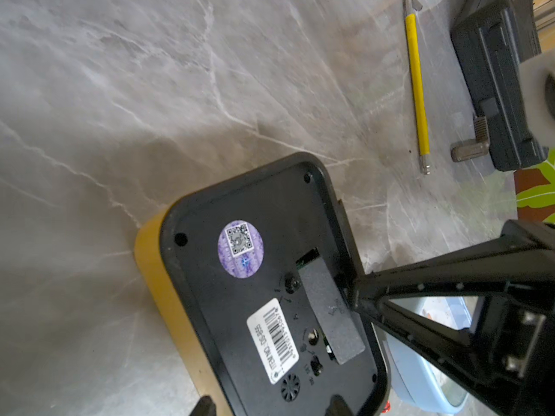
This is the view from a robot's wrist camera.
the white label at <267, 322> span ... 1.2 in
depth to the white label at <267, 322> ... 5.1 in
